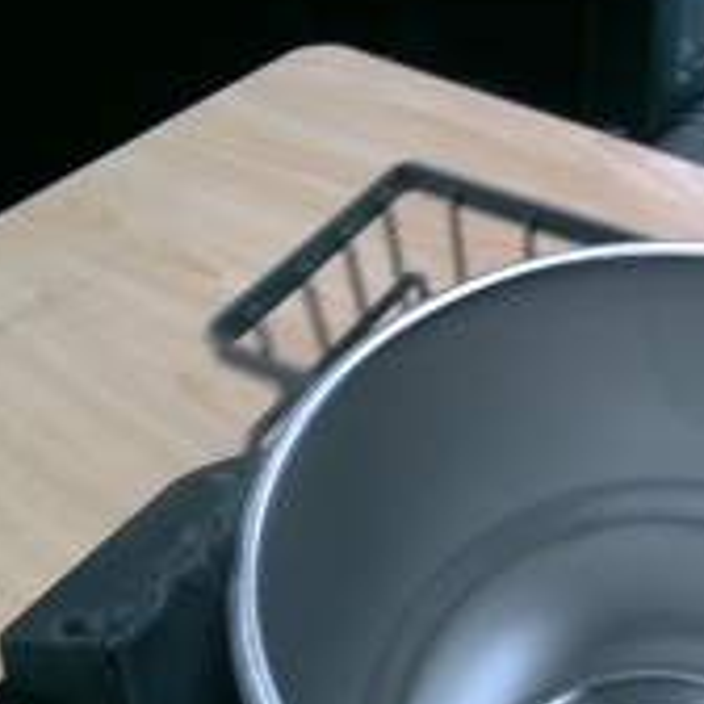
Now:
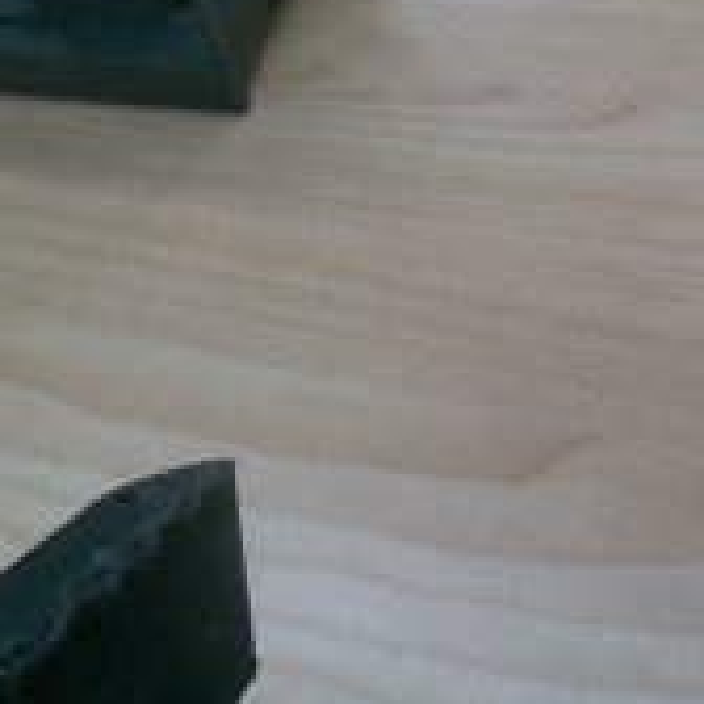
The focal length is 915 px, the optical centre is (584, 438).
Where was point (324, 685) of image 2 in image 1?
out of view
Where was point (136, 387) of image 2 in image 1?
out of view
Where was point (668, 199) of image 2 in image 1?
out of view
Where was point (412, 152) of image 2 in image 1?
out of view
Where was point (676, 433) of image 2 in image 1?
out of view
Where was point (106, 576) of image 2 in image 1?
on the gripper
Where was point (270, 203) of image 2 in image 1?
out of view
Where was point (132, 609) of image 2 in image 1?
on the gripper
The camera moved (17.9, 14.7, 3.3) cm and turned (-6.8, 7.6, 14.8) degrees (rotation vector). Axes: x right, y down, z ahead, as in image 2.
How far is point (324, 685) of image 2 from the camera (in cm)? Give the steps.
Same point in image 1: out of view, so can't triangulate
Depth by eye: about 14.5 cm
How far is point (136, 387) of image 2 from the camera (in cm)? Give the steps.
Same point in image 1: out of view, so can't triangulate
Depth by eye: about 18.2 cm
